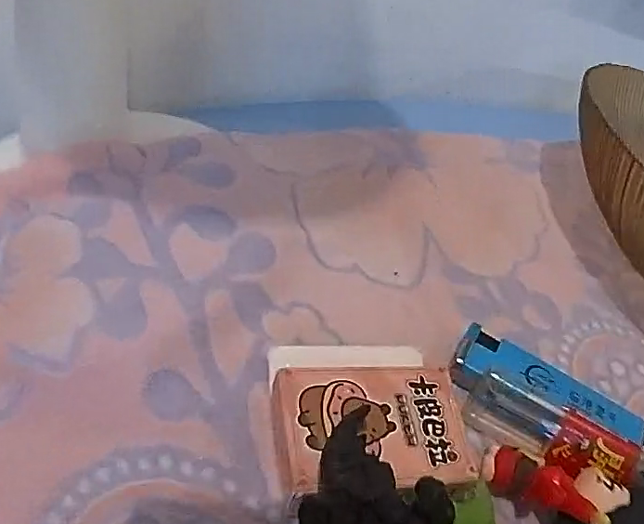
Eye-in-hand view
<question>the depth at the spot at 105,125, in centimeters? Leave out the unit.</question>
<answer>22.7</answer>
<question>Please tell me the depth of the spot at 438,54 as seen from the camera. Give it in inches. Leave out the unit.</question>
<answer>14.4</answer>
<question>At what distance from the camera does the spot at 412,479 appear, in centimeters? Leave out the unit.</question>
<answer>14.7</answer>
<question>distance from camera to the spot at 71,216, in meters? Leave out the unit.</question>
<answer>0.201</answer>
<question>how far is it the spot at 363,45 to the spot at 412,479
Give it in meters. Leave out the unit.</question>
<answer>0.279</answer>
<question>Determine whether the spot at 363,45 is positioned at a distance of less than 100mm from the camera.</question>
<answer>No.</answer>
